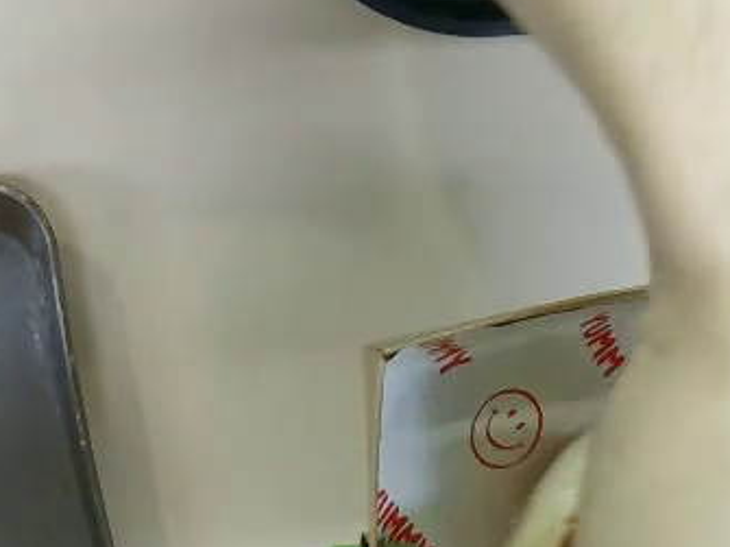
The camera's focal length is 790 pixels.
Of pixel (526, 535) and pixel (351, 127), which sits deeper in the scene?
Pixel (351, 127).
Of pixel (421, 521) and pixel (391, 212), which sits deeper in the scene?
Pixel (391, 212).
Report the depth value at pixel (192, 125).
32.4 centimetres.
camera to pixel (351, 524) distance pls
34.6 centimetres.
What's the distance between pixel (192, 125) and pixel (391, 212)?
9.2 centimetres.
